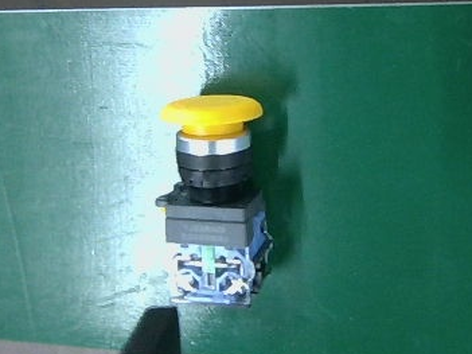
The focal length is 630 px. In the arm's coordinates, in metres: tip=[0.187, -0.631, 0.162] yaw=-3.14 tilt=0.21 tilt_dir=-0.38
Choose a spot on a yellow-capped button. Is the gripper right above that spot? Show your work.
Yellow-capped button: at (207, 116)
Going straight down, the gripper lands at: (396, 225)
Error right in the image ≈ -0.070 m
Error up in the image ≈ 0.046 m
Image right, in the arm's axes = (cos(yaw), sin(yaw)) = (cos(-3.14), sin(-3.14)) = (-1.000, -0.002)
Image up, in the arm's axes = (-sin(yaw), cos(yaw)) = (0.002, -1.000)
Move = error right * image right + error up * image up = -0.070 * (-1.000, -0.002) + 0.046 * (0.002, -1.000) = (0.070, -0.046) m
Goal = tip + move = (0.187, -0.631) + (0.070, -0.046) = (0.257, -0.677) m
Length of the move = sqrt(0.070^2 + (-0.046)^2) = 0.084 m
Lined up (within 0.02 m)? 0.084 >= 0.02, so no
